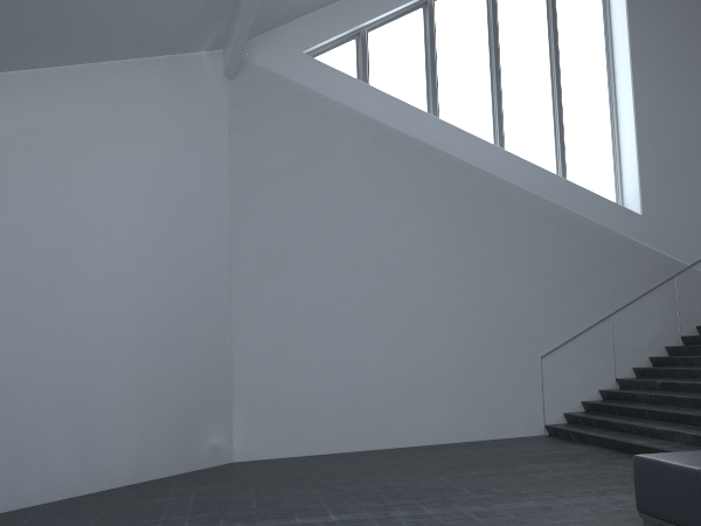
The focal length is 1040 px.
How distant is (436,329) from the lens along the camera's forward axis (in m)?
16.4

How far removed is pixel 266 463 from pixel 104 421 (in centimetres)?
289

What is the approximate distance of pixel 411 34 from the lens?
1746cm

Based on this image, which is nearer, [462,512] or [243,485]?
[462,512]

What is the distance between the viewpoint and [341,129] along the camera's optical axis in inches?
634

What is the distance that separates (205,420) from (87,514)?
398 cm

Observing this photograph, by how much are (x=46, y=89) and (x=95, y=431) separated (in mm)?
3960

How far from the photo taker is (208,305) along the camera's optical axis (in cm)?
1463

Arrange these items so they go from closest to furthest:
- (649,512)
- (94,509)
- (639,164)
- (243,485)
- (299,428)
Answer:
(649,512) < (94,509) < (243,485) < (299,428) < (639,164)

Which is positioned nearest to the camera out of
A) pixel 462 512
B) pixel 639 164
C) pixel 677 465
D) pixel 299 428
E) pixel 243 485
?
pixel 677 465

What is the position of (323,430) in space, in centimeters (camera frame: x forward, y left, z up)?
(1554, 39, -247)

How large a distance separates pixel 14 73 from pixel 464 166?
7706mm

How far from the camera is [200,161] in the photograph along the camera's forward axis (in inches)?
576

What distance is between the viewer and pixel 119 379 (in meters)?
12.8

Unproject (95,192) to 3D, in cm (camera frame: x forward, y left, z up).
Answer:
(1252, 302, 85)

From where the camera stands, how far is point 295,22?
16.0 meters

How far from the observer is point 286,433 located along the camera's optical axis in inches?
603

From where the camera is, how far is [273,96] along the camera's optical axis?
619 inches

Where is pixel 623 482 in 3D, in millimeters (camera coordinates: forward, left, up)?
(10849, -2862, -2296)

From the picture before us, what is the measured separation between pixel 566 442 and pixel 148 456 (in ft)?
20.4

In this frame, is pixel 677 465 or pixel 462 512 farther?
pixel 462 512

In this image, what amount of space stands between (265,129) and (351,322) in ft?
10.5

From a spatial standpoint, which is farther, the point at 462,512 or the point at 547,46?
the point at 547,46
